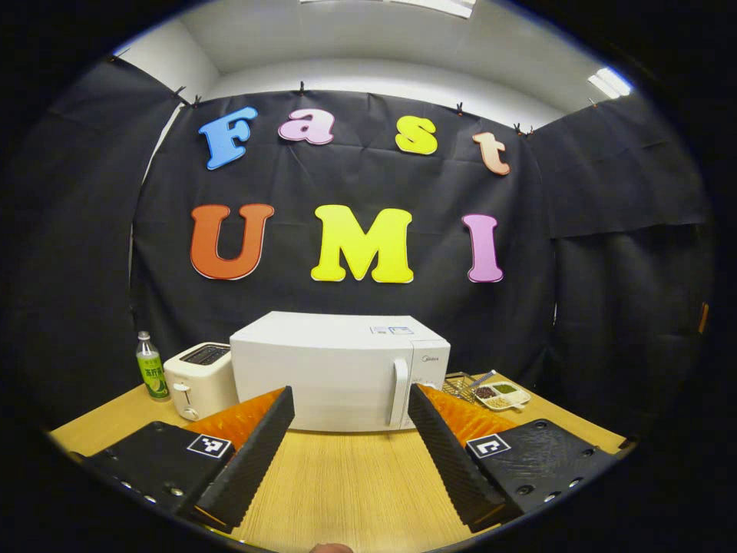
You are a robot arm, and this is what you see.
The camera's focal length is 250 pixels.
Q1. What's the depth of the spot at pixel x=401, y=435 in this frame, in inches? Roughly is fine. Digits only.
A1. 16

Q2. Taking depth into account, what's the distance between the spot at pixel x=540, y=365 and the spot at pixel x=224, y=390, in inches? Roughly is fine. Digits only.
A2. 50

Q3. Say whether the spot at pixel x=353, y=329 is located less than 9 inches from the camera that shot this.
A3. No

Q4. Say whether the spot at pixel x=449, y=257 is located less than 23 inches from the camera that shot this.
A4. No

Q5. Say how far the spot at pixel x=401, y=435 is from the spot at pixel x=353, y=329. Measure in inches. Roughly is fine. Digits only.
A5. 11

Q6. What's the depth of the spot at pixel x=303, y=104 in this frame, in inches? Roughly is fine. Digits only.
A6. 32

